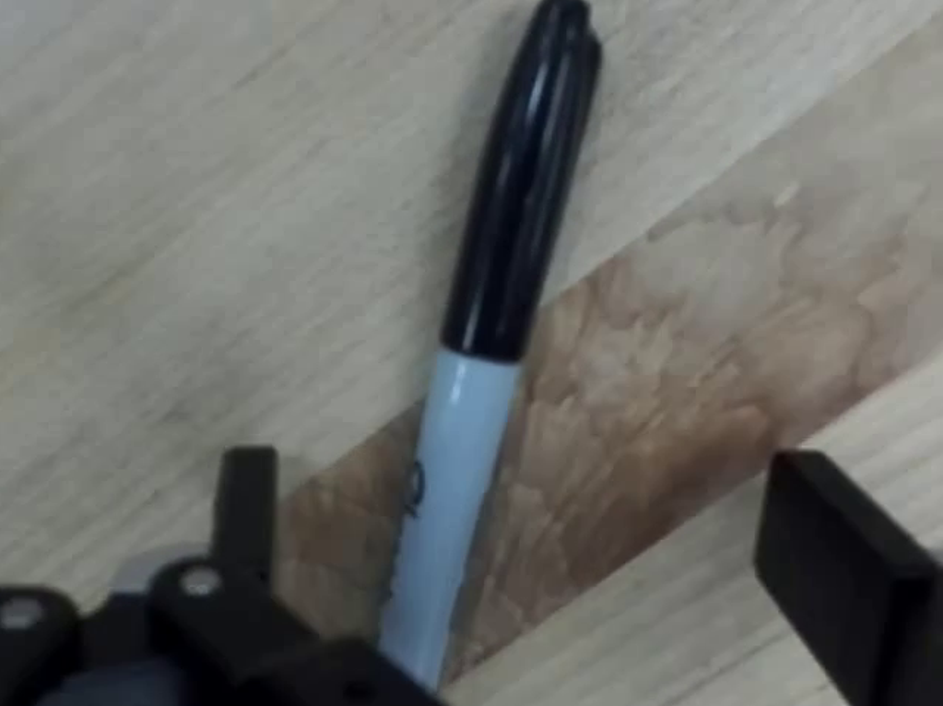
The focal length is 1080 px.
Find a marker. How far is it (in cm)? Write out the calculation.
Position in the image: (537, 127)
Endpoints: (443, 326), (526, 347)
Size in the image = √((526 − 443)² + (347 − 326)²) = 86 px
Physical size ≈ 1.2 cm
Distance = focal length × physical size ÷ size in the image = 1080 × 1.2 ÷ 86 = 15.1 cm
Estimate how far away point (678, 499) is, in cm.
17.1
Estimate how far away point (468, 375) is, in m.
0.154
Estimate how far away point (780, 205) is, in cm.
16.0
